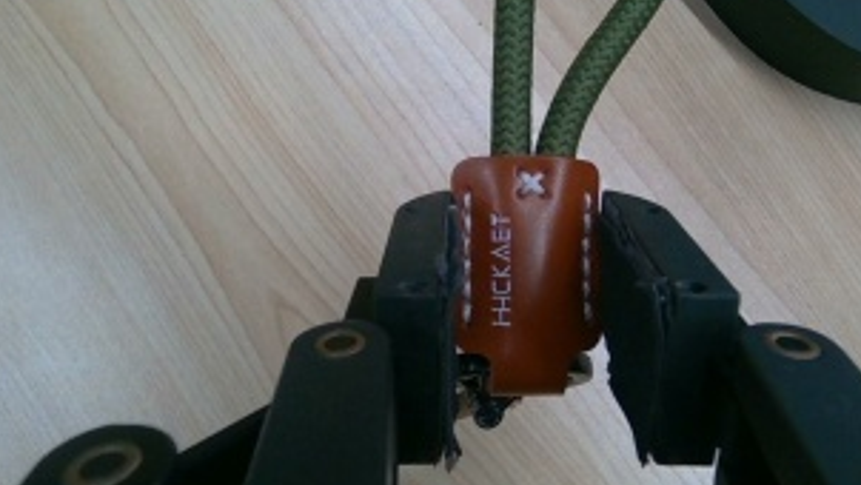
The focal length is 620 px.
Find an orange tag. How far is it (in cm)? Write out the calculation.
Position in the image: (528, 326)
Edge pixels: (524, 157), (528, 391)
Apparent size = √((528 - 524)² + (391 - 157)²) = 234 px
Actual size ≈ 3.6 cm
Depth = focal length × actual size / apparent size = 620 × 3.6 / 234 = 9.5 cm
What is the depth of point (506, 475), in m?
0.191
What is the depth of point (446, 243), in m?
0.089
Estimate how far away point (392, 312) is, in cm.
7.6
